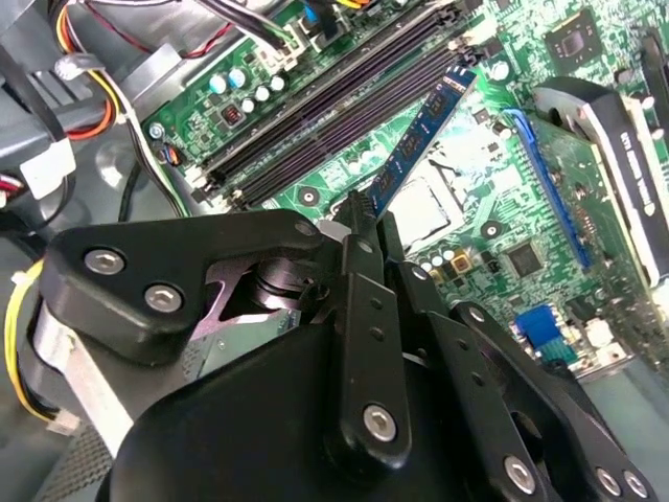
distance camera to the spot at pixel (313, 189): 22.8 centimeters
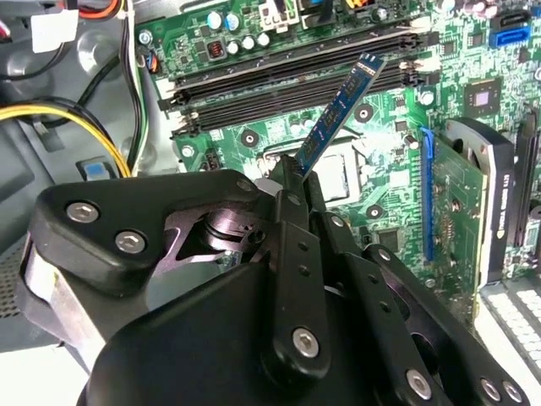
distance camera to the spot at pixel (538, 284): 26.3 centimeters
